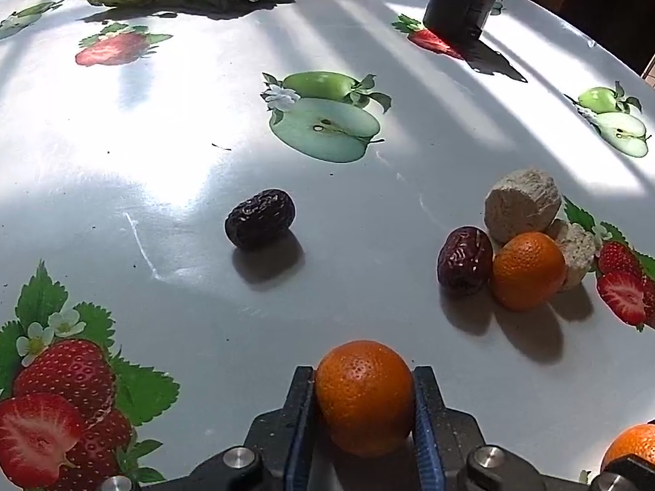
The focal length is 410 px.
At full length, the dark date at [260, 227] measures close to 1.1 in.
The photo places the red date at [462, 260] at a depth of 5.8 in.
Of the dark date at [260, 227] and the orange, the shallower in depth is the orange.
The physical width of the dark date at [260, 227] comes out to 0.8 in.
The orange is approximately 1.0 in in width.
A straight line from the red date at [462, 260] to the orange at [365, 397] would be 2.7 in long.
